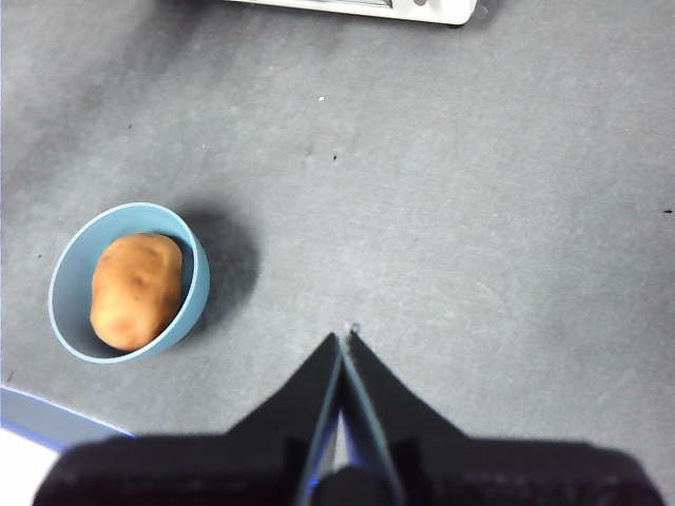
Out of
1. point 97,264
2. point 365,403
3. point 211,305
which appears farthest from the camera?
point 211,305

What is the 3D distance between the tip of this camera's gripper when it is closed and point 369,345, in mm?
224

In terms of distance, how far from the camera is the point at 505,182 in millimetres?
362

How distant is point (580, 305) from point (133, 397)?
0.336 m

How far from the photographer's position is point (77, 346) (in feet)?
1.098

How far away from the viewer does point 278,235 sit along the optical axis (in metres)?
0.390

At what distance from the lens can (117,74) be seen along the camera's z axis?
1.618 ft

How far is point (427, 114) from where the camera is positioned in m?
0.396

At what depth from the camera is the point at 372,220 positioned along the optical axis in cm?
37.6

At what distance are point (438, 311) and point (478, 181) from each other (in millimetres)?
107

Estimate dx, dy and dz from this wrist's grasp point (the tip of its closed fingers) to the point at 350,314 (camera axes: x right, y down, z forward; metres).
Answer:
(0.003, 0.018, 0.231)

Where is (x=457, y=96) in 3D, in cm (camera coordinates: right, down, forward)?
(9.2, -12.9, 39.6)

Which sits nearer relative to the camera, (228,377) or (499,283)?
(499,283)

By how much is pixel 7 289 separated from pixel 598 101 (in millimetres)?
527

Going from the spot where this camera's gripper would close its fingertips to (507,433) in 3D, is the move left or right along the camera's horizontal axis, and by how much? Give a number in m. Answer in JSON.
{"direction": "right", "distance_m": 0.102}

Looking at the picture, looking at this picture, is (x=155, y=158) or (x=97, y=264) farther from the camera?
(x=155, y=158)

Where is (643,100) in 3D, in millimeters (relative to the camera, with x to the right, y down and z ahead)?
(224, -114, 359)

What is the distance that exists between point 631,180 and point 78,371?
1.475ft

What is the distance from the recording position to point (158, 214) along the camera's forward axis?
1.189ft

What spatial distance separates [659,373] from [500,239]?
5.08 inches

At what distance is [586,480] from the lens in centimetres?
5.4

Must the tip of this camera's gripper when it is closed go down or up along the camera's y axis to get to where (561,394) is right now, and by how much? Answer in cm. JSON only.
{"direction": "down", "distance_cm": 6.2}

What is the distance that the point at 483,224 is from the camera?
35.5 centimetres

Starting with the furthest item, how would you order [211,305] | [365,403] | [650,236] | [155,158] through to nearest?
1. [155,158]
2. [211,305]
3. [650,236]
4. [365,403]

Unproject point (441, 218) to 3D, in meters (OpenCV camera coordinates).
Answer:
(0.073, -0.025, 0.364)

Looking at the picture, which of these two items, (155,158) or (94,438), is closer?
(94,438)

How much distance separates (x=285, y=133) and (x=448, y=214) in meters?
0.164
